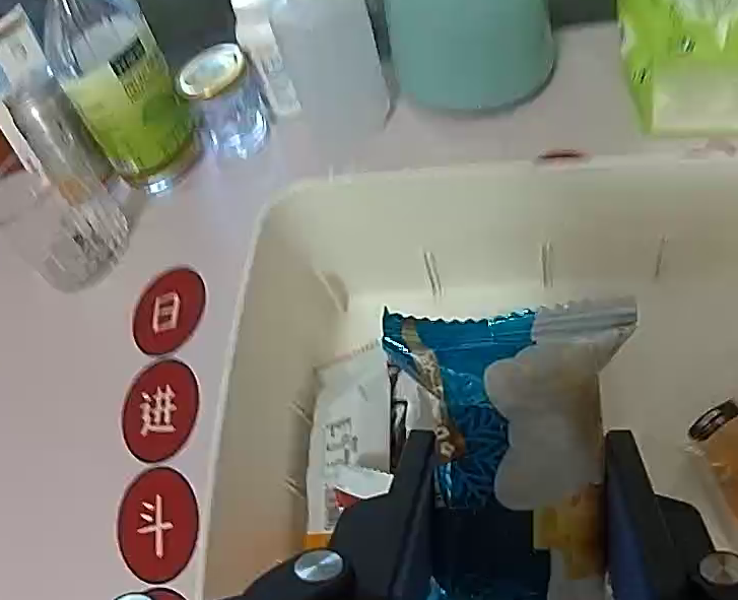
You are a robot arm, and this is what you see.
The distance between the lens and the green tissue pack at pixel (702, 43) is 30.7 cm.
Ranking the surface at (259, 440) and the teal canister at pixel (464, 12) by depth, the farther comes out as the teal canister at pixel (464, 12).
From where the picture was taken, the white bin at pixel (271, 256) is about 27.9 cm away.
